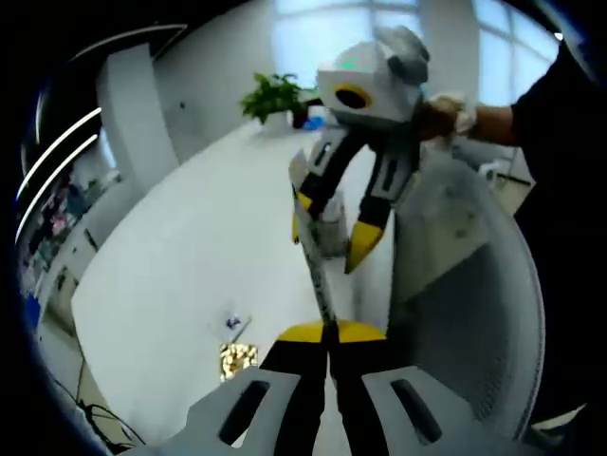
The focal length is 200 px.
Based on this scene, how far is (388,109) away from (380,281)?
24.7 cm

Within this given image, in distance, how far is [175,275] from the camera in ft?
1.137

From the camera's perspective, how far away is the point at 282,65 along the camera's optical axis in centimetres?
169.6

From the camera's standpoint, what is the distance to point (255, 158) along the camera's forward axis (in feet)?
2.479

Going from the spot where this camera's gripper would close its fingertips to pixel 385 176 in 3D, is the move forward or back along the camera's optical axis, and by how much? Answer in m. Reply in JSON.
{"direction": "forward", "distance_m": 0.026}

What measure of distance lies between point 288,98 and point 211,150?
1.838 feet

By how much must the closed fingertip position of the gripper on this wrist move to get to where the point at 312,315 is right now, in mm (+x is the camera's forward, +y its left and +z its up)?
(146, 12, -66)

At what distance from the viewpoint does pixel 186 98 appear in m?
1.932

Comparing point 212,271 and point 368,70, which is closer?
point 368,70

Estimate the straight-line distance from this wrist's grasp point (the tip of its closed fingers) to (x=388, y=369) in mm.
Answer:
70

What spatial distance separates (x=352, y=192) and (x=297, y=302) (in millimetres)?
302

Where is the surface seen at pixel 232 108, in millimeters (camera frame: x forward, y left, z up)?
(2119, 1203, 1671)

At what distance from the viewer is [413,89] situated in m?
0.104

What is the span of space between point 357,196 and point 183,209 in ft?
1.800

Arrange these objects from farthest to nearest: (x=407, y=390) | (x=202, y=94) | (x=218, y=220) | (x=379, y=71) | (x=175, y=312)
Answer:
1. (x=202, y=94)
2. (x=218, y=220)
3. (x=175, y=312)
4. (x=379, y=71)
5. (x=407, y=390)

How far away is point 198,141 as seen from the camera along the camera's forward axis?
2450 millimetres

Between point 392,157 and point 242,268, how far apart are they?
1.028 feet

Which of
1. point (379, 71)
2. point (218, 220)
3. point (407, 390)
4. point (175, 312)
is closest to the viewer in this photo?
point (407, 390)

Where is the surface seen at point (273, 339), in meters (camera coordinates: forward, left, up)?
(0.248, 0.069, -0.148)

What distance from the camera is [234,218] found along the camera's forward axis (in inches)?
18.23

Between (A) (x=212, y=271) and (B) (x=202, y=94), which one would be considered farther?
(B) (x=202, y=94)

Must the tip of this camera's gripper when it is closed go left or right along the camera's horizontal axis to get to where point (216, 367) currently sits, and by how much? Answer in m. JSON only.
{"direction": "left", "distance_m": 0.151}

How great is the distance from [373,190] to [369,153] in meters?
0.568

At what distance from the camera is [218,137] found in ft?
7.931

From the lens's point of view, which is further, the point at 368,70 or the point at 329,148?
the point at 329,148

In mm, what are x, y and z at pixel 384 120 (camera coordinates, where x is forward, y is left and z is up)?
(135, -49, 89)

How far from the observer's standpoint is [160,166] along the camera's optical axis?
6.571 feet
